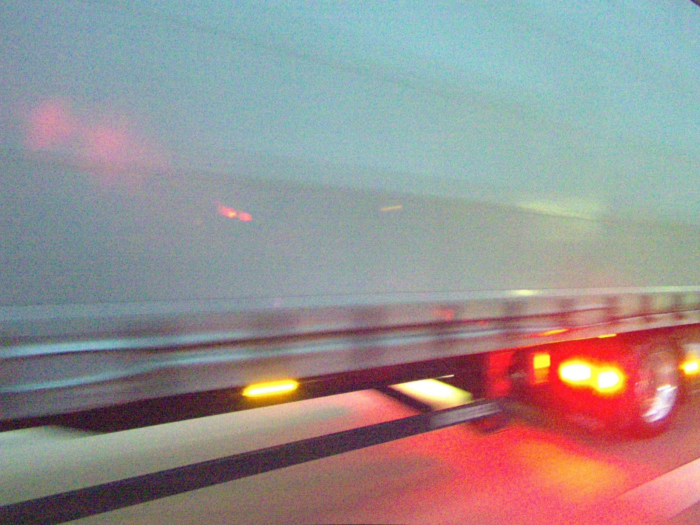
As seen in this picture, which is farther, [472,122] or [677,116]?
[677,116]

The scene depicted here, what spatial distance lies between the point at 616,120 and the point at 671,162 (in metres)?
0.95

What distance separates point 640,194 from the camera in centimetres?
355

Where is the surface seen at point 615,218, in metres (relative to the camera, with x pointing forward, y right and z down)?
(3.32, 2.08, -0.33)

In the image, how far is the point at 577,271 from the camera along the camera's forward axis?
3.11m

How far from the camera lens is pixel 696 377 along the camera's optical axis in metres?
4.38

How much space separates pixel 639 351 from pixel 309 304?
3.55m

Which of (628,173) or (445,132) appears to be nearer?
(445,132)

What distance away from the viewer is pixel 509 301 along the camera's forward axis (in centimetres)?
271

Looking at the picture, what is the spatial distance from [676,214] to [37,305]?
477cm

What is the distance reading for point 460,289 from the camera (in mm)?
2447

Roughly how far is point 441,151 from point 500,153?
52 centimetres

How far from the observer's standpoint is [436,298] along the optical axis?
245 centimetres

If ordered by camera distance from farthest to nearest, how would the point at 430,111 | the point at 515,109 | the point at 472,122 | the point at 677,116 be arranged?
the point at 677,116 > the point at 515,109 > the point at 472,122 > the point at 430,111

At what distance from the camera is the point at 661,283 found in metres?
3.73

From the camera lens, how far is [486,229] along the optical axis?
2667 mm

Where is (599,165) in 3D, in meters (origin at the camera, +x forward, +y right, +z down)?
(3.24, 1.90, -0.71)

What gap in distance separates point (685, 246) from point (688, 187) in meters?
0.55

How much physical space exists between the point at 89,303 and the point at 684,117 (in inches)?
193

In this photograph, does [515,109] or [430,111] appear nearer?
[430,111]

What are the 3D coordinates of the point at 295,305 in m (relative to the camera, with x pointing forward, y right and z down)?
(2.02, -0.25, 0.19)

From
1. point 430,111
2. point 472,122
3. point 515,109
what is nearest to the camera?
point 430,111

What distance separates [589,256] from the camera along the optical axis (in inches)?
125
